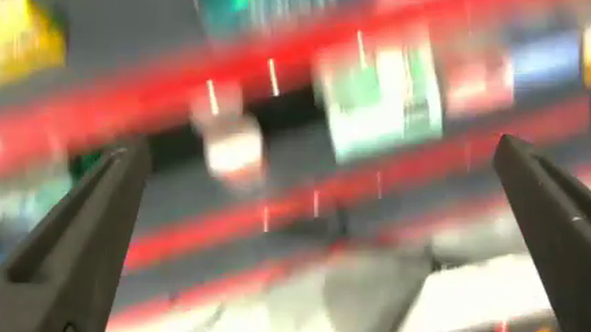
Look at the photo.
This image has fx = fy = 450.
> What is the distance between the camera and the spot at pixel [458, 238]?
About 1.132 m
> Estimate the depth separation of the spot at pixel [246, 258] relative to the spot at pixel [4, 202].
About 0.491 m
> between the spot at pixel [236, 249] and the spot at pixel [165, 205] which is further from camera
The spot at pixel [236, 249]
